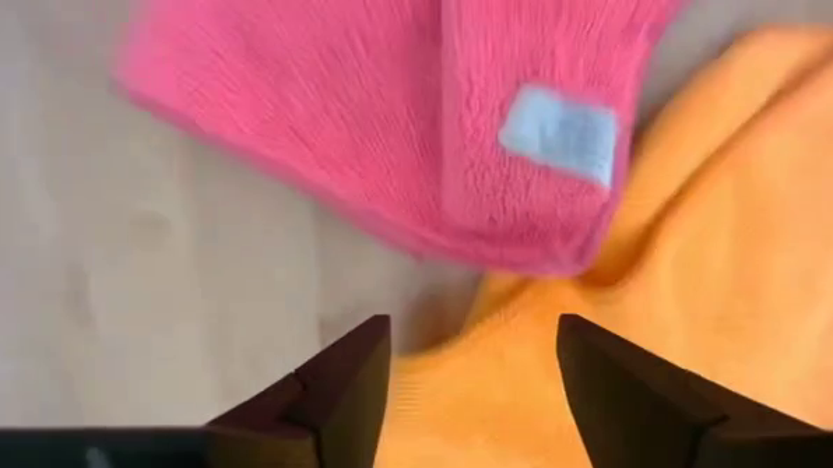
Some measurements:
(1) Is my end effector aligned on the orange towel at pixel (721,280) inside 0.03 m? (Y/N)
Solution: N
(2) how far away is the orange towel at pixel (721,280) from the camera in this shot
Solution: 0.147 m
